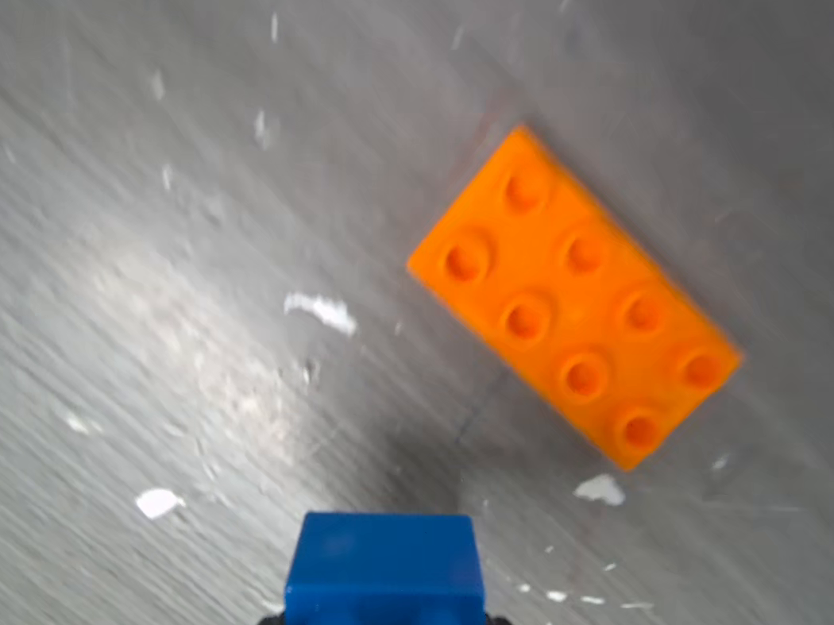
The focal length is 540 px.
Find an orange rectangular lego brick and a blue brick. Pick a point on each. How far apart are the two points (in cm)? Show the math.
Orange rectangular lego brick: at (530, 264), depth ≈ 10.0 cm
Blue brick: at (383, 588), depth ≈ 8.2 cm
Offset in the image plane ≈ 5.6 cm
Depth offset = 10.0 - 8.2 = 1.8 cm
Distance = √(offset in the image plane² + depth offset²) = √(5.6² + 1.8²) = 5.9 cm
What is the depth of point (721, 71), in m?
0.101
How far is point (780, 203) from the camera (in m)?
0.106
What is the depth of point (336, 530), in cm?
9.4
